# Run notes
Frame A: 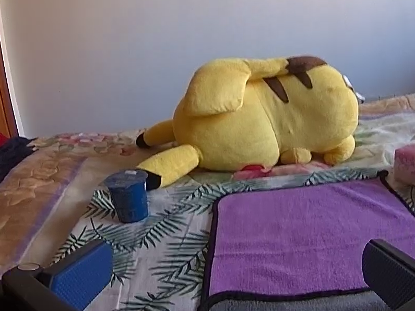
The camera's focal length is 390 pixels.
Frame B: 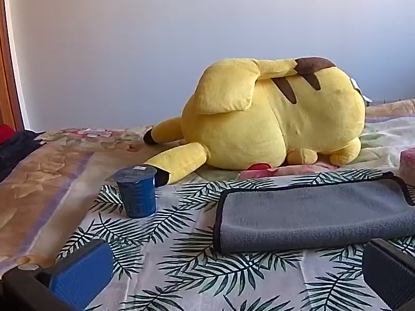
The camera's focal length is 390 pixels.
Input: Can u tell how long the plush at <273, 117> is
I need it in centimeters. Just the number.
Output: 37.9
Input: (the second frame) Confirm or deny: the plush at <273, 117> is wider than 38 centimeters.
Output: No.
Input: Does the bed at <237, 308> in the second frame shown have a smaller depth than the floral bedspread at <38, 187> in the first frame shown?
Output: Yes.
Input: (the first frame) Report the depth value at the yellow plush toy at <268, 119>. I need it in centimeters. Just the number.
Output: 75.8
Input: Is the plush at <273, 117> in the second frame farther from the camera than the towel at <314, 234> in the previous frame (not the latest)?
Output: Yes.
